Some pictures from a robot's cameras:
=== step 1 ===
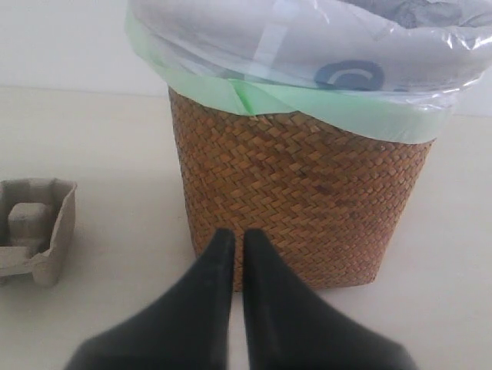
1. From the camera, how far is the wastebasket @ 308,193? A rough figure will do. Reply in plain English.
The depth is 20cm.
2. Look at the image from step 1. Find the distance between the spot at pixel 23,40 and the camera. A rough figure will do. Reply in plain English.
The spot at pixel 23,40 sits about 49cm away.
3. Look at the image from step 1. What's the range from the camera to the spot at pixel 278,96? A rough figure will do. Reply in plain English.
I'd estimate 17cm.
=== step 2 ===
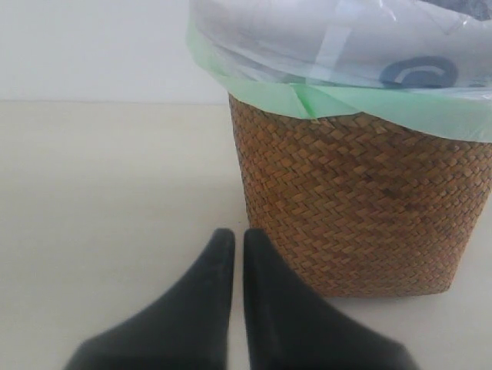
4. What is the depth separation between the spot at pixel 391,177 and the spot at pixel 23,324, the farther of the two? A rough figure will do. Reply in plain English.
My estimate is 7cm.
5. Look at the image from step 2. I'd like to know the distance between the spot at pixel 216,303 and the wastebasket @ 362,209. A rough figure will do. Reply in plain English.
About 21cm, straight-line.
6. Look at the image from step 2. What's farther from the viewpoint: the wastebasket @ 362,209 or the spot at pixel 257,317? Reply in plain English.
The wastebasket @ 362,209 is further away.
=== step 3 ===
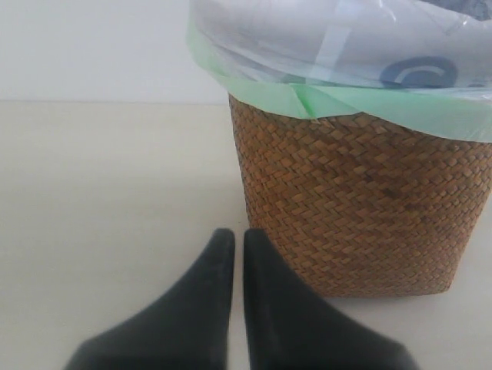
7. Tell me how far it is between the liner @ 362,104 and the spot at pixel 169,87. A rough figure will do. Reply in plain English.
Roughly 52cm in a straight line.
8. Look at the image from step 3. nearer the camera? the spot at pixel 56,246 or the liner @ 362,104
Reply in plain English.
The liner @ 362,104, it seems.
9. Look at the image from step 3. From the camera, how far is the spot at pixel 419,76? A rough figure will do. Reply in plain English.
18cm from the camera.
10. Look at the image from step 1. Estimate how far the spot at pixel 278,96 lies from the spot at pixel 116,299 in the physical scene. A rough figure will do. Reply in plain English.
That's roughly 19cm.
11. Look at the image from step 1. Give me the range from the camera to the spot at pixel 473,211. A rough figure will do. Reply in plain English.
I'd estimate 38cm.
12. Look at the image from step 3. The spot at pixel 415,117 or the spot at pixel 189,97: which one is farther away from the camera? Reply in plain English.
The spot at pixel 189,97 lies farther out.
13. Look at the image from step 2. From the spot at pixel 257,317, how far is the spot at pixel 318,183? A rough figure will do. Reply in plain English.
The distance is about 19cm.
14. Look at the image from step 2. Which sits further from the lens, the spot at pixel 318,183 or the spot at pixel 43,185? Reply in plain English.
the spot at pixel 43,185
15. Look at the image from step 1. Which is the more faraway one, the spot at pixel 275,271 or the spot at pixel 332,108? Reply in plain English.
That's the spot at pixel 332,108.
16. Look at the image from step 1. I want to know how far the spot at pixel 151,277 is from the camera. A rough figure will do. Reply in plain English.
About 28cm.
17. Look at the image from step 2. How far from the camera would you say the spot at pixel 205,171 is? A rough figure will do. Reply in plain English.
The camera is 51cm from the spot at pixel 205,171.
